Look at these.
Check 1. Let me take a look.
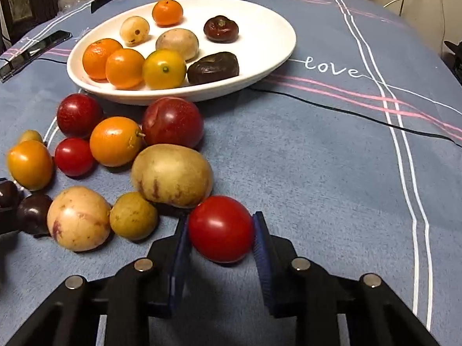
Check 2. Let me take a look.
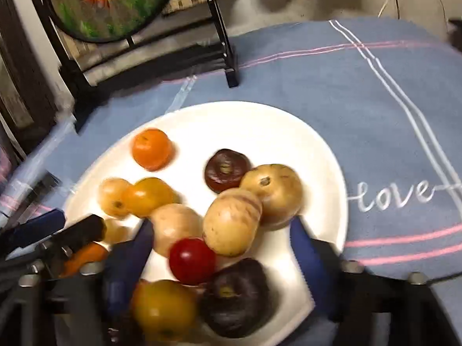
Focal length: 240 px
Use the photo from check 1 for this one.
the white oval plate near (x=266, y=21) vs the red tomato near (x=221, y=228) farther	The white oval plate.
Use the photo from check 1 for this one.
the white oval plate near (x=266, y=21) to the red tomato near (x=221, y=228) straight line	27 cm.
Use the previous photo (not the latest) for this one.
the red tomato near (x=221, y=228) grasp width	3 cm.
